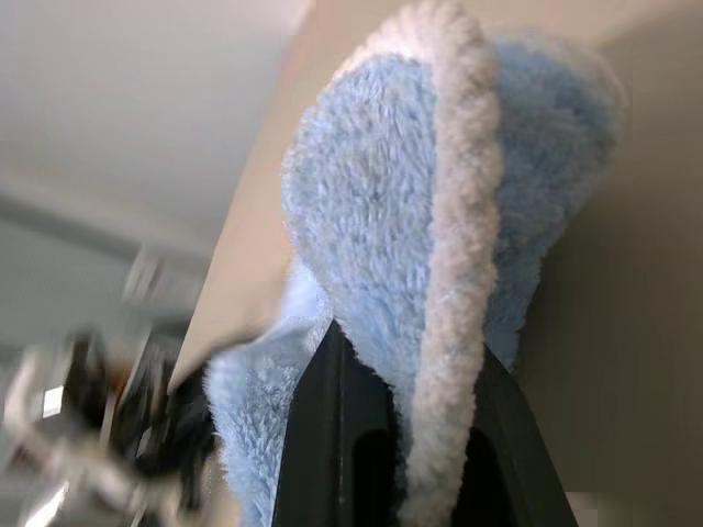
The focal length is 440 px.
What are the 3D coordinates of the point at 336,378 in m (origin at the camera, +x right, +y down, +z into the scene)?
(-0.001, 0.017, 0.063)

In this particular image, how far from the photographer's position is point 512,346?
92 millimetres

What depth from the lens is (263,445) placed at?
0.273 feet

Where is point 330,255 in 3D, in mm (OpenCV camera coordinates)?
(-2, -1, 68)

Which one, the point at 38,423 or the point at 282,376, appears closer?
the point at 282,376

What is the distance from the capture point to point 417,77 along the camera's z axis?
6.2cm

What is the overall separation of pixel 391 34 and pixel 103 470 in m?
0.259

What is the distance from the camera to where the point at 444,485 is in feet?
0.182

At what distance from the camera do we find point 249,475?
83 mm

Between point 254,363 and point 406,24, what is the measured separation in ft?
0.231

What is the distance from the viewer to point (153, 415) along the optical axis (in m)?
0.244

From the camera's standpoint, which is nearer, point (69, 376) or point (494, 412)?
point (494, 412)

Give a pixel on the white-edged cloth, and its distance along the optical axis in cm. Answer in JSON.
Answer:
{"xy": [385, 221], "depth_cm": 6.1}

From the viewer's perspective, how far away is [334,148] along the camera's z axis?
69 mm

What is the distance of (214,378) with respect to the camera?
0.296 feet

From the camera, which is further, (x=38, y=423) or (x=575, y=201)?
(x=38, y=423)

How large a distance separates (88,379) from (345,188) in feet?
0.778

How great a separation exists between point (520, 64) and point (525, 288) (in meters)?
0.044
